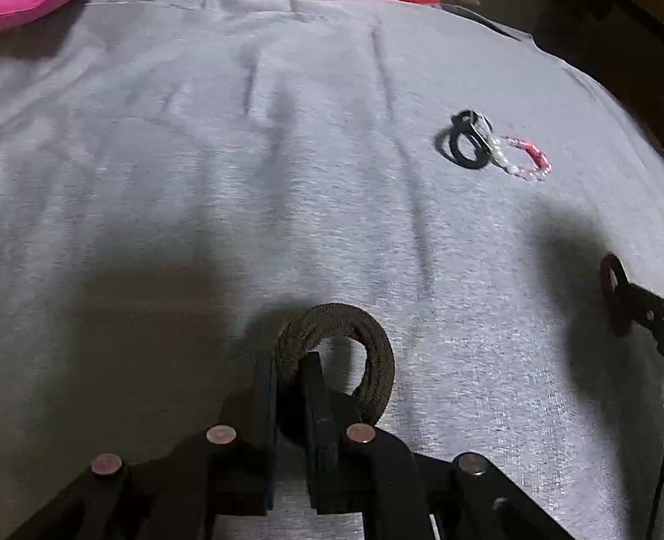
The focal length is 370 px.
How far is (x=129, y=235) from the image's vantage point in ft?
0.561

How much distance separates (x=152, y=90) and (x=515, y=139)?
29.4 cm

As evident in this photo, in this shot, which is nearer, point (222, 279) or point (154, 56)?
point (222, 279)

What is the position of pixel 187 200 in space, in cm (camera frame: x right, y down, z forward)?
(-7.8, -3.8, 18.6)

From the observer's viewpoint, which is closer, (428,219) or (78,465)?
(78,465)

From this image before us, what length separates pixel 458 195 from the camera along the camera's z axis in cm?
20.5

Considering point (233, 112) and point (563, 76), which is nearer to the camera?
point (233, 112)

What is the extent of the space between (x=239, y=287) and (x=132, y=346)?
2.21 inches

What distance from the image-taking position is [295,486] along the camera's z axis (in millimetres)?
119

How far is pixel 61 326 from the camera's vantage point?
0.459ft

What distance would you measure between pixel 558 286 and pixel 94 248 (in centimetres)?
25.6

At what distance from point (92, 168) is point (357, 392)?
0.692 ft

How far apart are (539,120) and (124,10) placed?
0.474m

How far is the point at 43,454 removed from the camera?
10.6 cm

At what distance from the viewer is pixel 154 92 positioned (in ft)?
0.806

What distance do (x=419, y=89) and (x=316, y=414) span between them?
0.915ft

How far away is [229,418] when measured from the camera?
8.4cm

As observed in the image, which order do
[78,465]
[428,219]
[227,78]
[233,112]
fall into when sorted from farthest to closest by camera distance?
[227,78]
[233,112]
[428,219]
[78,465]

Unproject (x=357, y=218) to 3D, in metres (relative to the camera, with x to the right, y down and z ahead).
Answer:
(0.014, -0.026, 0.186)

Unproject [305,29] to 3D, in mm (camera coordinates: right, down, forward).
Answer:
(-20, -258, 332)

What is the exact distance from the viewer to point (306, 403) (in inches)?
3.58

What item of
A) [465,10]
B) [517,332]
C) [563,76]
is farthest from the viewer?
[465,10]

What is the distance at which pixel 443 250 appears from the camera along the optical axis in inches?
7.16
